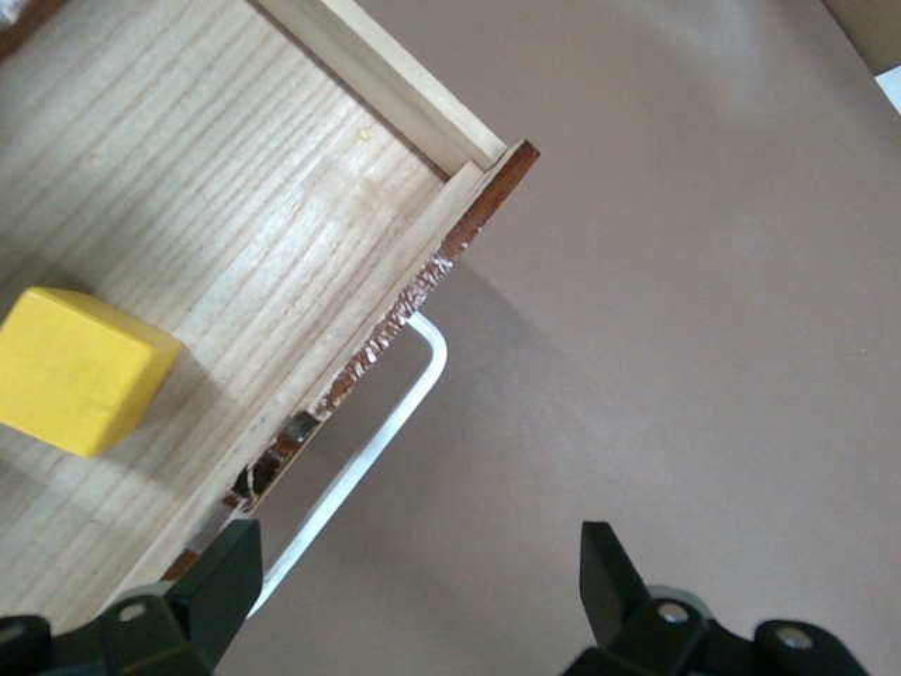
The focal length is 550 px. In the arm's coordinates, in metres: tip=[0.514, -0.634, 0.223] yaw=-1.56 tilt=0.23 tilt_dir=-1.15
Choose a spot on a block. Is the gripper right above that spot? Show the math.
Block: pixel (78, 369)
Going straight down, the gripper lands at: (372, 432)
Offset right in the picture ≈ -0.118 m
Offset up in the picture ≈ 0.055 m
Picture right, in the arm's axes = (cos(yaw), sin(yaw)) = (cos(-1.56), sin(-1.56)) = (0.011, -1.000)
Picture up, in the arm's axes = (-sin(yaw), cos(yaw)) = (1.000, 0.011)
Move = offset right × picture right + offset up × picture up = -0.118 × (0.011, -1.000) + 0.055 × (1.000, 0.011) = (0.054, 0.119) m
Target = tip + move = (0.514, -0.634) + (0.054, 0.119) = (0.568, -0.515) m
Length of the move = √(0.054² + 0.119²) = 0.131 m
Lined up (within 0.02 m)? 0.131 ≥ 0.02, so no
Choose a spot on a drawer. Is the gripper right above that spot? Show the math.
Drawer: pixel (211, 183)
Going straight down, the gripper lands at: (372, 432)
Offset right in the picture ≈ -0.080 m
Offset up in the picture ≈ 0.139 m
Picture right, in the arm's axes = (cos(yaw), sin(yaw)) = (cos(-1.56), sin(-1.56)) = (0.011, -1.000)
Picture up, in the arm's axes = (-sin(yaw), cos(yaw)) = (1.000, 0.011)
Move = offset right × picture right + offset up × picture up = -0.080 × (0.011, -1.000) + 0.139 × (1.000, 0.011) = (0.138, 0.082) m
Target = tip + move = (0.514, -0.634) + (0.138, 0.082) = (0.652, -0.552) m
Length of the move = √(0.138² + 0.082²) = 0.161 m
Lined up (within 0.02 m)? 0.161 ≥ 0.02, so no
